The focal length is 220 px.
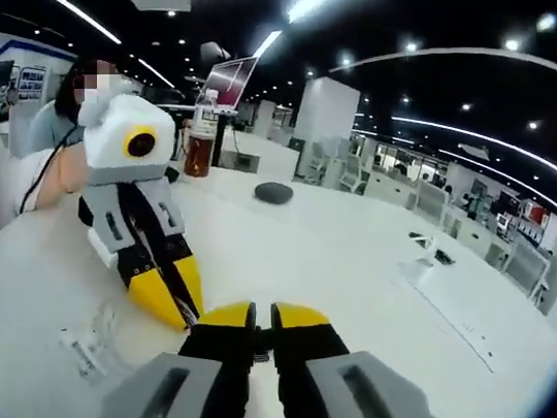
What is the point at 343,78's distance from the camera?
414.0cm

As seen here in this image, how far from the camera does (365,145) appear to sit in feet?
16.56

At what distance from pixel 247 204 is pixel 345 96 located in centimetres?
490.4

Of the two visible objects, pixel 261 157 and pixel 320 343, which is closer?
pixel 320 343

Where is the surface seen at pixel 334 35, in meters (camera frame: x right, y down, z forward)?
(0.957, -2.749, 2.577)

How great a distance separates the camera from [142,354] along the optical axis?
9.7 cm

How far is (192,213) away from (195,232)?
0.06 metres

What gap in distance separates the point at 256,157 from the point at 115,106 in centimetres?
209.3

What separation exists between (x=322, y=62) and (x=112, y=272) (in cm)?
478.0

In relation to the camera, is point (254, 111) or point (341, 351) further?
point (254, 111)

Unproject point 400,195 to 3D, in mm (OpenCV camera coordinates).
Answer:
(1461, -159, 2308)

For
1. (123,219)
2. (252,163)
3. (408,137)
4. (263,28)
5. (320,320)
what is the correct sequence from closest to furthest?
1. (320,320)
2. (123,219)
3. (252,163)
4. (263,28)
5. (408,137)

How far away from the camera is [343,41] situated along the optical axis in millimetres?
2675

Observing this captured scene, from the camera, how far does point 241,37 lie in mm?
3149

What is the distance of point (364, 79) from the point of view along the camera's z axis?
3830 mm

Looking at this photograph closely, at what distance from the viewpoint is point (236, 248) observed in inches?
10.18

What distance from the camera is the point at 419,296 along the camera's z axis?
246mm
